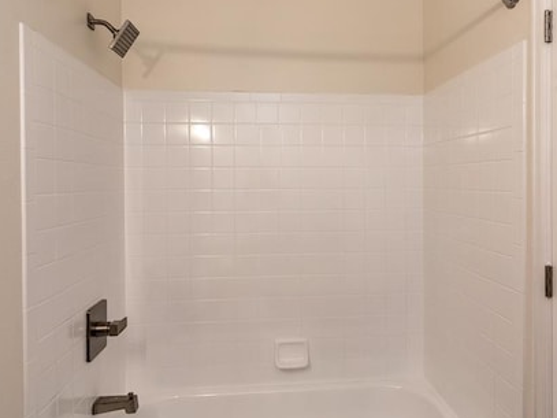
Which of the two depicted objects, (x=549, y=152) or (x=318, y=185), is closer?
(x=549, y=152)

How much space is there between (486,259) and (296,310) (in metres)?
0.93

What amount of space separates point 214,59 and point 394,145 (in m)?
0.97

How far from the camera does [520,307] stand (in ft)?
3.89

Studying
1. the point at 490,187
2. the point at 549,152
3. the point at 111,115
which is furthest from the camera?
the point at 111,115

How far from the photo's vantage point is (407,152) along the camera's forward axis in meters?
2.00

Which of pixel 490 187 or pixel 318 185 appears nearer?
pixel 490 187

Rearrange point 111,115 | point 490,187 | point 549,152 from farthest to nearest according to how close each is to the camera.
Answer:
point 111,115
point 490,187
point 549,152

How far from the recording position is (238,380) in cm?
195

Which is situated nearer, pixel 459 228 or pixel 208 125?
pixel 459 228

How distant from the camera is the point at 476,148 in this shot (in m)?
1.47

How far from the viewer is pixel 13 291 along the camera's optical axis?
1.04 meters

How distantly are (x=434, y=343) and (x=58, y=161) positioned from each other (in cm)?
172

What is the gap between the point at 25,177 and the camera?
110cm

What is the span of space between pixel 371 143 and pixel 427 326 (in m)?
0.96

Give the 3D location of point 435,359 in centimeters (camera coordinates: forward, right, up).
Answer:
(183, 75, -72)

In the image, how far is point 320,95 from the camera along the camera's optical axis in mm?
1972

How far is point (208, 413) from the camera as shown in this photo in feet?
6.17

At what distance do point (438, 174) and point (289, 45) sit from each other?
3.09 feet

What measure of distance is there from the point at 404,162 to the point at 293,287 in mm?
837

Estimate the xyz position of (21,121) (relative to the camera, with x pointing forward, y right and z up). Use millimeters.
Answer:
(1101, -666, 226)

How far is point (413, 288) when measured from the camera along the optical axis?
1992 mm

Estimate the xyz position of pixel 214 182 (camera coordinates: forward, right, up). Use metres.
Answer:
(1.94, -0.30, 0.12)
